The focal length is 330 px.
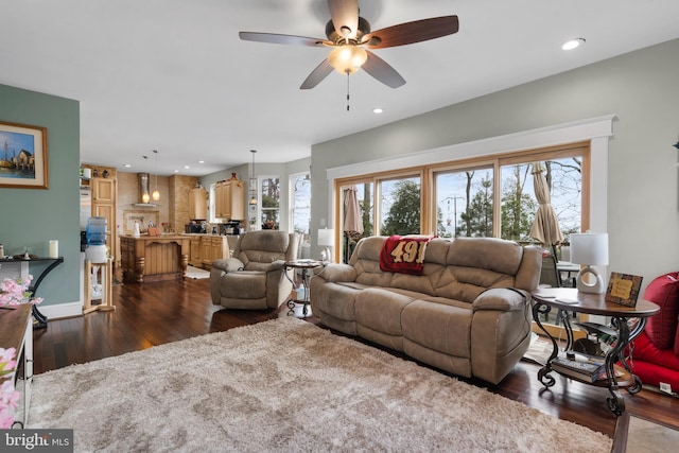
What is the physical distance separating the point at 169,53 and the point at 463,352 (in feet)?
11.7

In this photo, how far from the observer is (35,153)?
3.80m

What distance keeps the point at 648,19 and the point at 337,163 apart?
4160 millimetres

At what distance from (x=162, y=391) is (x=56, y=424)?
0.55m

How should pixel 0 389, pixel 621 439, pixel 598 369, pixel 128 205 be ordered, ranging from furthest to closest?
pixel 128 205
pixel 598 369
pixel 621 439
pixel 0 389

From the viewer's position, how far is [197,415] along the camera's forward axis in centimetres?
196

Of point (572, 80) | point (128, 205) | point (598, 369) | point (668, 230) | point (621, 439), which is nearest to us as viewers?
point (621, 439)

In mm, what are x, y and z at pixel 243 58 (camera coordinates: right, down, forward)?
(-899, -1570, 3061)

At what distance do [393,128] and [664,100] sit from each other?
295 centimetres

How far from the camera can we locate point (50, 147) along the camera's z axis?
3887mm

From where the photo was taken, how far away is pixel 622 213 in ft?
9.87

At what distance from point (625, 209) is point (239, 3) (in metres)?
3.67

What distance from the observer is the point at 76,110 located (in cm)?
406

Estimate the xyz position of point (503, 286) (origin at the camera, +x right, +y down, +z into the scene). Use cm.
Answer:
(146, 54, 291)

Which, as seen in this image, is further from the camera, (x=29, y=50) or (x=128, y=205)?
(x=128, y=205)

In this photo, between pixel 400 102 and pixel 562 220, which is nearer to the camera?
pixel 562 220

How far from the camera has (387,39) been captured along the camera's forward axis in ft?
7.25

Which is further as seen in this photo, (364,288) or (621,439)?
(364,288)

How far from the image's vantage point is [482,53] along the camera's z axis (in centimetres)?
296

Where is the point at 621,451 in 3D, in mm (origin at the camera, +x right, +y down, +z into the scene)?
(1484, 1185, 1722)

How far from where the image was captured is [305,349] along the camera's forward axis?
9.82 feet

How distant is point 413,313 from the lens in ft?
8.94

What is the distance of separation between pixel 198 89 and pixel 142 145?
351 centimetres
